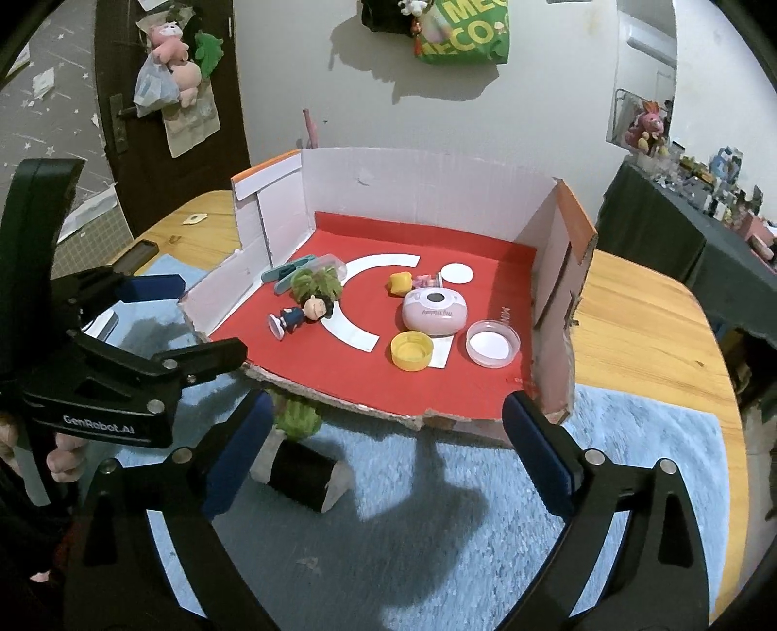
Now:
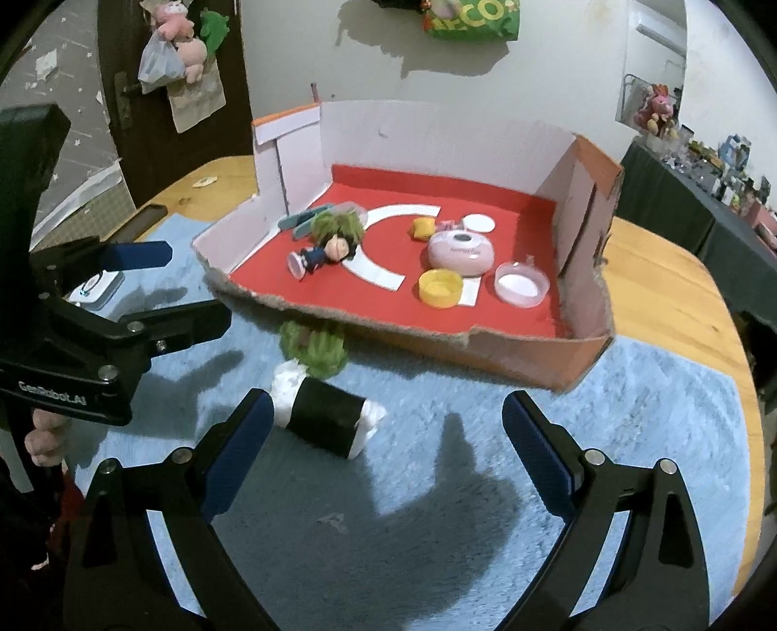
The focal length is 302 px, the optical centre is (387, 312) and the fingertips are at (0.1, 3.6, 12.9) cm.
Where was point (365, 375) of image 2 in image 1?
[338, 437]
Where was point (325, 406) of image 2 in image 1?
[300, 467]
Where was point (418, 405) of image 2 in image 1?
[385, 466]
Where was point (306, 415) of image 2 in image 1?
[284, 472]
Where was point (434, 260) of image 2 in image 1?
[407, 321]
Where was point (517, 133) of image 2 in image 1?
[498, 179]
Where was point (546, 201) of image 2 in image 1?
[526, 247]
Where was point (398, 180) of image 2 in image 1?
[379, 229]
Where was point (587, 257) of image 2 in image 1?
[559, 317]
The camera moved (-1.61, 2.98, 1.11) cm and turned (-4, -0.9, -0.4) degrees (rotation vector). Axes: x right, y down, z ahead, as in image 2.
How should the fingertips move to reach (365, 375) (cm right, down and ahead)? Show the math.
In image 1: (338, 437)
Lens distortion: too large to triangulate
Depth ≈ 17.3 cm
Right of the camera = (x − centre x) × depth ÷ focal length = (365 − 387) × 17.3 ÷ 302 = -1.3 cm
Down from the camera = (y − centre y) × depth ÷ focal length = (375 − 312) × 17.3 ÷ 302 = 3.6 cm
Offset = (right, down, depth) − fingertips = (-1.3, 3.6, 17.3) − (0.1, 3.6, 12.9) = (-1.4, 0.0, 4.4) cm
Is that point where the fingertips would close? no
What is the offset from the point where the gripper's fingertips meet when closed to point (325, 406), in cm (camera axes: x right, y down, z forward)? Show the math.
In image 1: (300, 467)
Lens distortion: too large to triangulate
Depth ≈ 13.8 cm
Right of the camera ≈ -3.0 cm
Down from the camera ≈ 4.5 cm
Offset = (right, down, depth) − fingertips = (-3.0, 4.5, 13.8) − (0.1, 3.6, 12.9) = (-3.1, 0.9, 0.9) cm
Is that point where the fingertips would close? maybe
